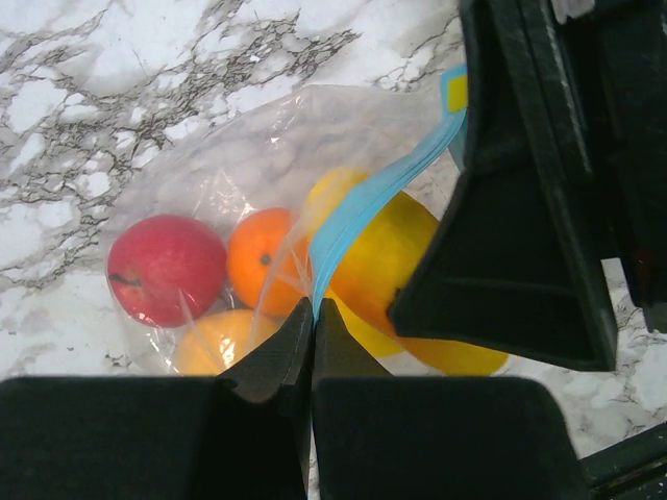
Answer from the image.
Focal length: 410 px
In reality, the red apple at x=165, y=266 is eight centimetres wide.
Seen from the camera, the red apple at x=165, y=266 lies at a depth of twenty-six centimetres.
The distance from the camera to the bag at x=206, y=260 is twenty-eight centimetres.
